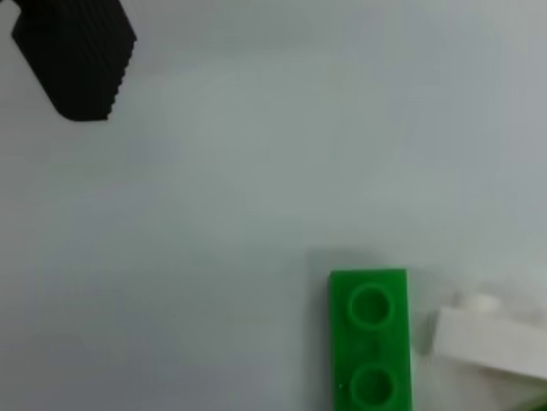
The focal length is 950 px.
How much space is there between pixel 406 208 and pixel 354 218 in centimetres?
1.1

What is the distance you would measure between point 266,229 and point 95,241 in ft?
0.121

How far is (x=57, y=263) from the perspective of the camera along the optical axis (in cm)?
20.2

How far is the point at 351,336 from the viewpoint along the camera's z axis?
0.191m

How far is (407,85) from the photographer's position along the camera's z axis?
0.675ft

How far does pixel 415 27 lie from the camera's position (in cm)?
20.8

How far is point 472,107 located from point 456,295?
0.129 ft

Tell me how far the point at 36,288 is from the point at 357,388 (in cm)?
7.1

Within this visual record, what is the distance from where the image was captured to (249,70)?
0.207 metres

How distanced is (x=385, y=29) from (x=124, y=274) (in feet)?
0.250

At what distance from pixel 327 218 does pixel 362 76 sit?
1.23 inches

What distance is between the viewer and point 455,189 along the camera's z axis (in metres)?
0.202

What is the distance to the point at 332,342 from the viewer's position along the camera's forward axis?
19.2 cm

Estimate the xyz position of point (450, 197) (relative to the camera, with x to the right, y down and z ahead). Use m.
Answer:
(0.037, -0.002, 0.202)

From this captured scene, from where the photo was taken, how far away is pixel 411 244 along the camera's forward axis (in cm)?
20.1

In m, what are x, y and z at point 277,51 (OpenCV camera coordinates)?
(0.001, -0.033, 0.208)

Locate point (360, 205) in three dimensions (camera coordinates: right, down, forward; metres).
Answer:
(0.018, 0.000, 0.202)

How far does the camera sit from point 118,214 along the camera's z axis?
0.203 m
